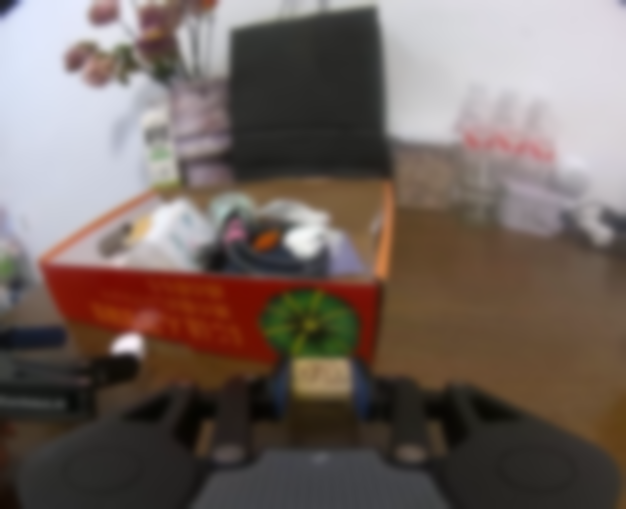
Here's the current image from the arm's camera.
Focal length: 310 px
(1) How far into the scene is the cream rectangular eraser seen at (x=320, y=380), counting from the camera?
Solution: It's roughly 11.5 cm from the lens.
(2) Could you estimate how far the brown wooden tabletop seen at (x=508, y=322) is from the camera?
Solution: Estimated at 21.9 cm.
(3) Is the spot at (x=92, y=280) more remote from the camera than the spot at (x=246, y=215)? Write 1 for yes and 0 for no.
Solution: 0
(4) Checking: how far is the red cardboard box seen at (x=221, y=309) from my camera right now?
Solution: It's 17.8 cm away.
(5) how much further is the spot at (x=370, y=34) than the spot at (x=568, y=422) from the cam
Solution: Something like 23.4 cm.
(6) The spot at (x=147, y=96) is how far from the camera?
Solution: Around 62.0 cm.
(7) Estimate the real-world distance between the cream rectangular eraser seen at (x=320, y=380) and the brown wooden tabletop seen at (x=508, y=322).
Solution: Approximately 19.2 cm.
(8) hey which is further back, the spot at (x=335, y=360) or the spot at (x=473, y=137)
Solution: The spot at (x=473, y=137) is deeper.
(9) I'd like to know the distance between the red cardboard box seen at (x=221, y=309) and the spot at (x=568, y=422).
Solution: Best guess: 23.6 cm.
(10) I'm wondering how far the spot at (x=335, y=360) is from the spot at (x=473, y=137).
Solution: It's about 46.2 cm.
